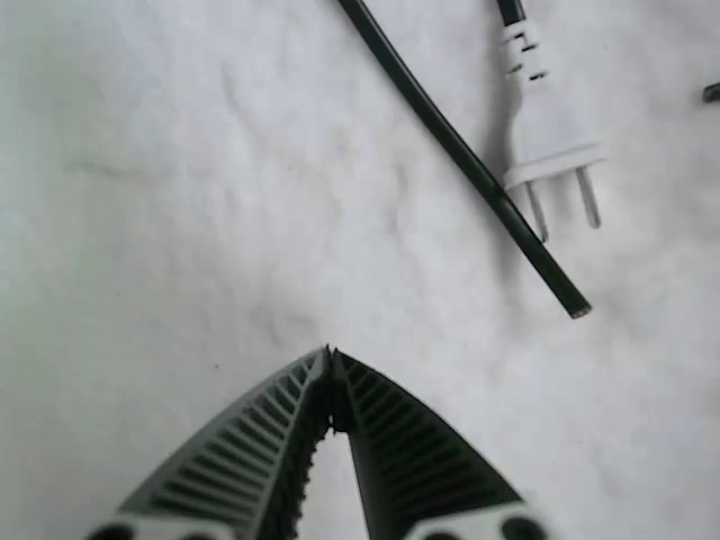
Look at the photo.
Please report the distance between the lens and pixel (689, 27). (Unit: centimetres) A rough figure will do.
Roughly 12 cm from the viewpoint.
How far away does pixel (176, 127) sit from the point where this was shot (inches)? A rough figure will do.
Maybe 6 in.
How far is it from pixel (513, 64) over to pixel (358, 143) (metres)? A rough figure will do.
I get 0.04 m.
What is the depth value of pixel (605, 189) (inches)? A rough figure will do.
5 in.
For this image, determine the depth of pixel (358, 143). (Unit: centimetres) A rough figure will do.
14 cm.
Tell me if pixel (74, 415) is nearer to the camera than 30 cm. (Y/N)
Y
